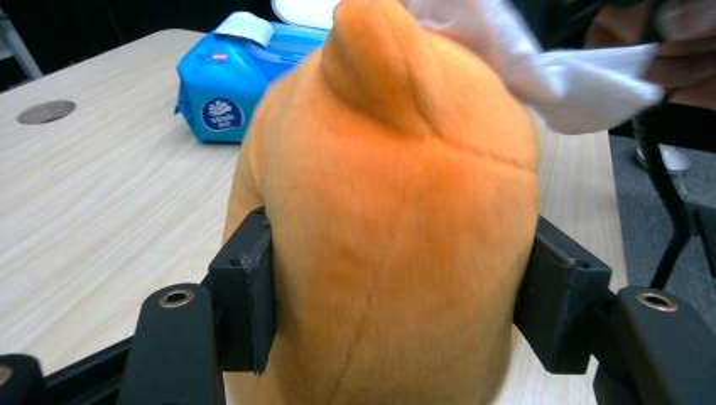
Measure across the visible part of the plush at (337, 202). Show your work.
True span ≈ 7.9 cm
Edges: (230, 202), (537, 202)
Span in pixels = 537 − 230 = 307 px
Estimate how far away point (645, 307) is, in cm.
6.4
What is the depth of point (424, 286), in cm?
7.3
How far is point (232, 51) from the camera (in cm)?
29.3
